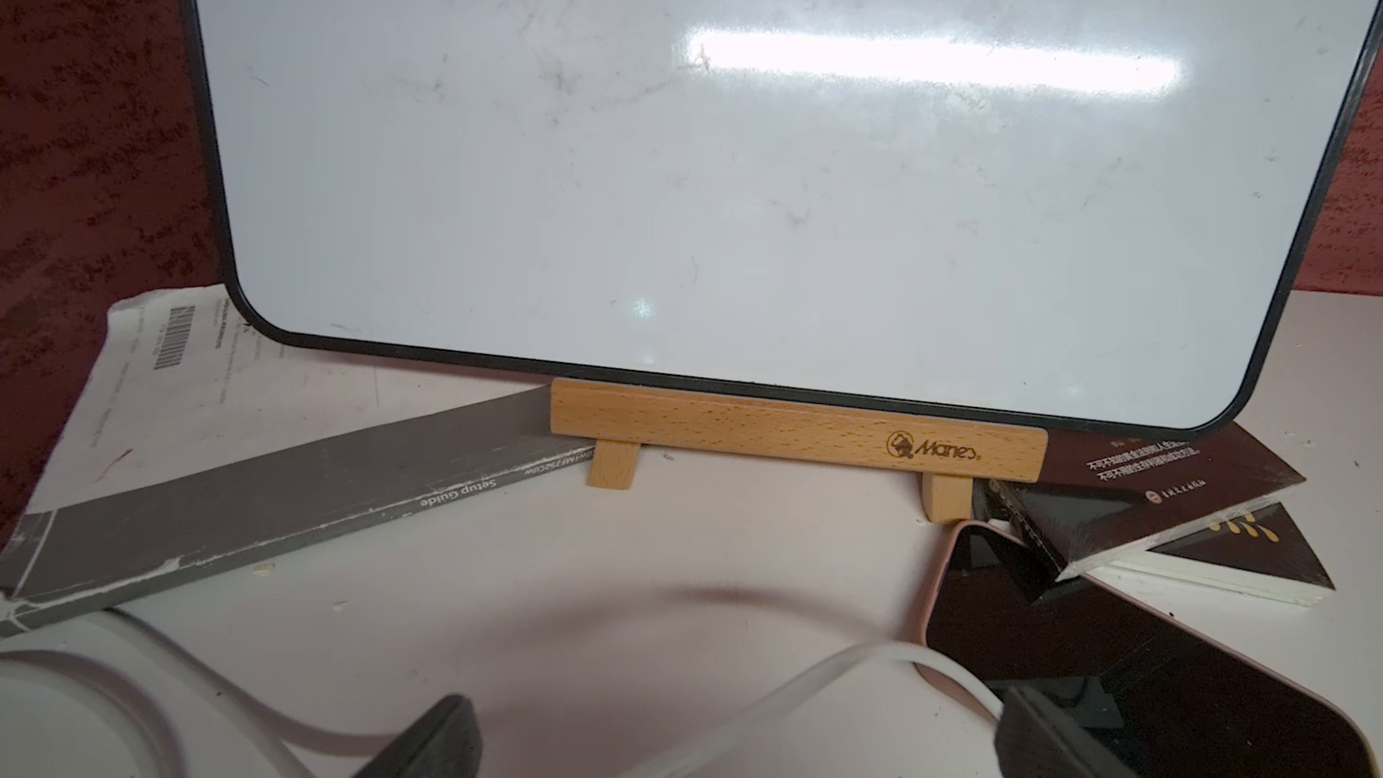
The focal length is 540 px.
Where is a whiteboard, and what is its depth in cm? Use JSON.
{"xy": [556, 184], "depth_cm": 20.2}
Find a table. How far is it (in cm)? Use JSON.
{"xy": [556, 567], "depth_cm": 21.6}
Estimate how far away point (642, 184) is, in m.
0.202
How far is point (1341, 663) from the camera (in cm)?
22.1
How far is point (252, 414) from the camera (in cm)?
24.0
